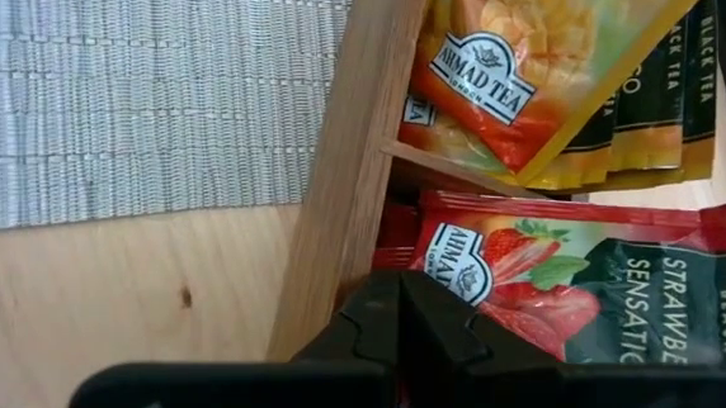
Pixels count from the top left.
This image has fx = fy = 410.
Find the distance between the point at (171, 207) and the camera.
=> About 0.122m
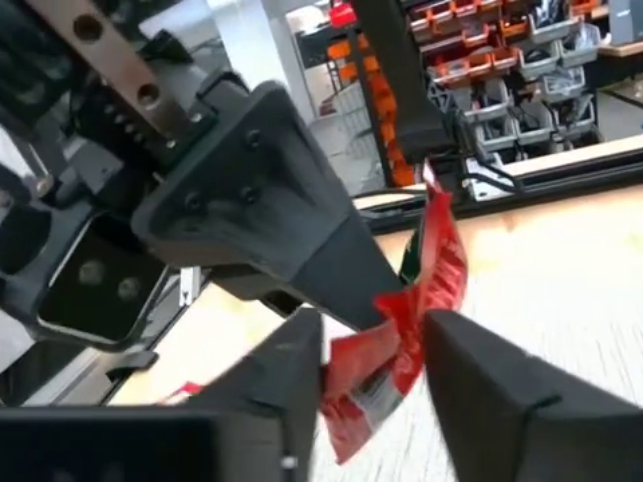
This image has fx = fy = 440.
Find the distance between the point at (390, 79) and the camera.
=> About 0.506m
